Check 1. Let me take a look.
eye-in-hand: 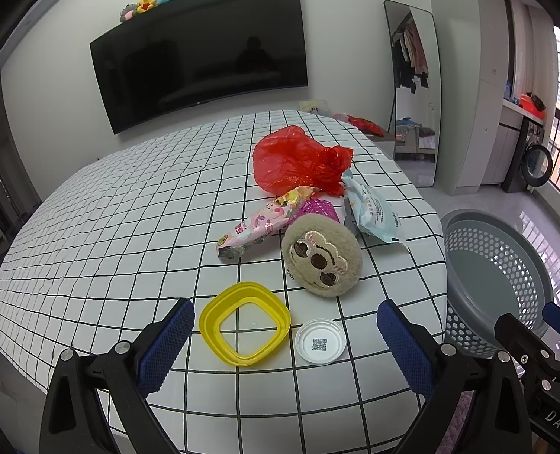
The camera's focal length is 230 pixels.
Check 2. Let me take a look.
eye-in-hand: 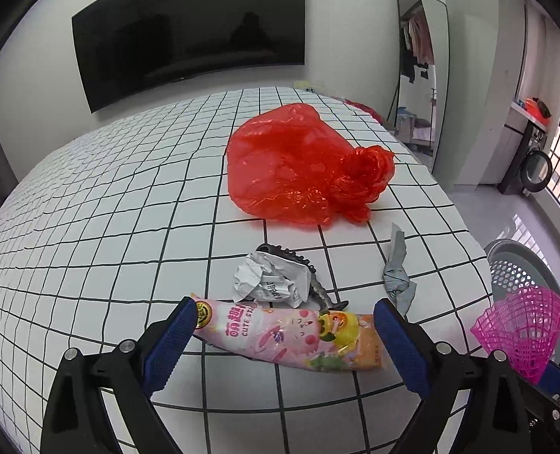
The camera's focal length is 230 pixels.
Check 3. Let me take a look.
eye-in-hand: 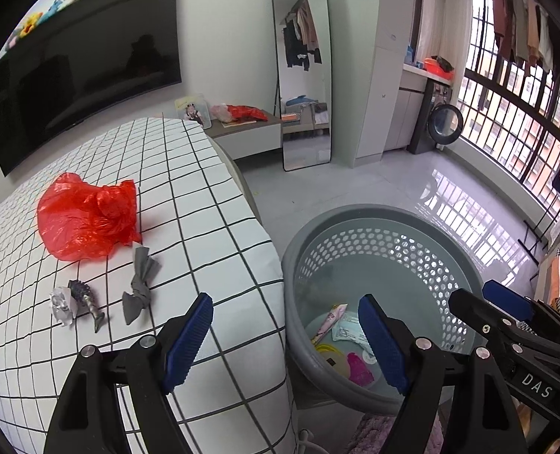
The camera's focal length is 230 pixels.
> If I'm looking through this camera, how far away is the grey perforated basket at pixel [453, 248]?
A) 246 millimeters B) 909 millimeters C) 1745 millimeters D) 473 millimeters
A)
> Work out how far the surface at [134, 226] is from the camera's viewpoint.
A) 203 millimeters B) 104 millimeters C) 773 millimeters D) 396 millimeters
A)
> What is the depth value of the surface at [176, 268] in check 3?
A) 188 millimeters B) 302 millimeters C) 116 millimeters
A)
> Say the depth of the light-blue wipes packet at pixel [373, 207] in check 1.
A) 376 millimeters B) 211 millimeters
B)
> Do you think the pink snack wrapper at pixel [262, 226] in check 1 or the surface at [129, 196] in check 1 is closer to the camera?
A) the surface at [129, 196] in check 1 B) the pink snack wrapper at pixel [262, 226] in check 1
B)
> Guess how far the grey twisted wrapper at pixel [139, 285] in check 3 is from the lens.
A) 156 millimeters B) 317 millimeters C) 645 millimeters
A)
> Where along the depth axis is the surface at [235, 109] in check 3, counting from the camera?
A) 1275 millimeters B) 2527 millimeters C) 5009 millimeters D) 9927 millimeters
A)
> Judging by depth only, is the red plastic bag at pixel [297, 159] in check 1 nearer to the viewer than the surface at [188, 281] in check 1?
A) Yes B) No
B)
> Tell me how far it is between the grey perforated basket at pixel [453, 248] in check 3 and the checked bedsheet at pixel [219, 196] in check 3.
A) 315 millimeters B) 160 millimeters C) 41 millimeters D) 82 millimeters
A)
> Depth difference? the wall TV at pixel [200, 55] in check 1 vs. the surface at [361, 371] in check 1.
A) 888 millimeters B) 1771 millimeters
A)
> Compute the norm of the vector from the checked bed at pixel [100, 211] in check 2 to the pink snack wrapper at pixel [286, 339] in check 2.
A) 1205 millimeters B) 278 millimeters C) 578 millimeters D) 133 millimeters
B)
